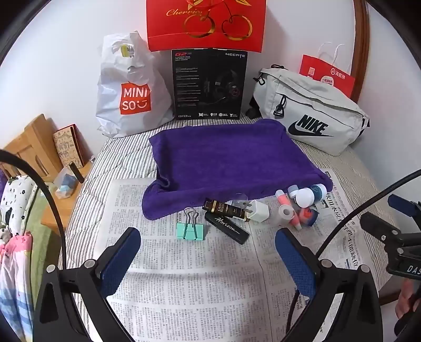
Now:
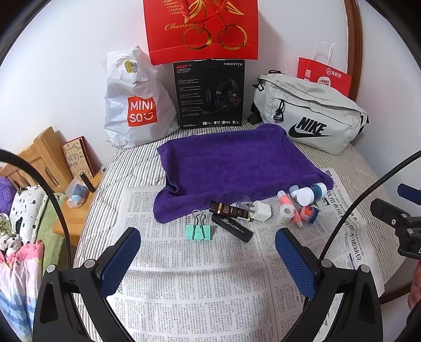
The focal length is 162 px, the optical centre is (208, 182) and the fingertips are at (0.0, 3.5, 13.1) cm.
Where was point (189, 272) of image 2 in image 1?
[179, 276]
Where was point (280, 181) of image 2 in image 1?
[279, 180]
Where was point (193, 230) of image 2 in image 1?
[184, 229]
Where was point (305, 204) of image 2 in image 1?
[304, 205]
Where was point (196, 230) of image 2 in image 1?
[188, 229]
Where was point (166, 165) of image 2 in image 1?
[158, 157]
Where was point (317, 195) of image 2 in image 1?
[317, 197]
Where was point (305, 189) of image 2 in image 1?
[305, 190]
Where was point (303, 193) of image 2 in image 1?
[303, 194]
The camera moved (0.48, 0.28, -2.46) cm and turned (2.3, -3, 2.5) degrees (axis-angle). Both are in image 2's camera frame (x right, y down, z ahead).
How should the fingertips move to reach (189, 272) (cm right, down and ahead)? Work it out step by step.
Match in image 1: (179, 276)
Lens distortion: noticeable, but triangulation still works here
Without the rotation = (179, 276) rotated by (-2.3, 3, -2.5) degrees = (191, 285)
Parallax in y = 285 - 272 = 13 px
Pixels from centre = 285 - 182 = 103 px
Depth = (focal length * move down - pixels from centre * move ahead) / parallax = (162 * 0.28 - 103 * (-2.46)) / 13 = (45.36 - (-253.38)) / 13 = 298.74 / 13 = 23.0 cm
Right of the camera ~ -3.0 cm
Down from the camera ~ 14.5 cm
From the fingertips = (right, down, depth) - fingertips = (-3.0, 14.5, 23.0) - (0.0, 3.5, 13.1) = (-3.0, 11.0, 9.9) cm
Between the fingers? no
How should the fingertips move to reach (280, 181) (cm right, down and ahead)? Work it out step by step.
Match in image 1: (279, 180)
Lens distortion: small
Without the rotation = (279, 180) rotated by (-2.3, 3, -2.5) degrees = (289, 183)
Parallax in x = 289 - 280 = 9 px, too small to triangulate
Depth ~ 29.4 cm
Right of the camera ~ 14.2 cm
Down from the camera ~ -0.2 cm
From the fingertips = (right, down, depth) - fingertips = (14.2, -0.2, 29.4) - (0.0, 3.5, 13.1) = (14.2, -3.7, 16.3) cm
Between the fingers? no
